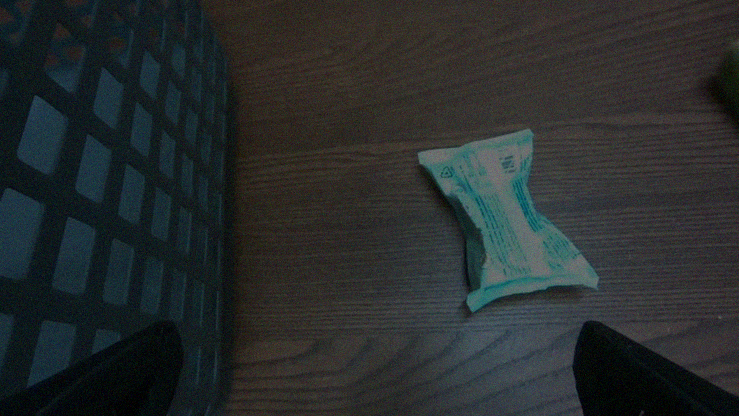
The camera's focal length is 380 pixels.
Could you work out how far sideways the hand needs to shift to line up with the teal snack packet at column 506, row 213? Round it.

right: 9 cm

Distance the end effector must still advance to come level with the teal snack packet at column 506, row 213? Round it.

15 cm

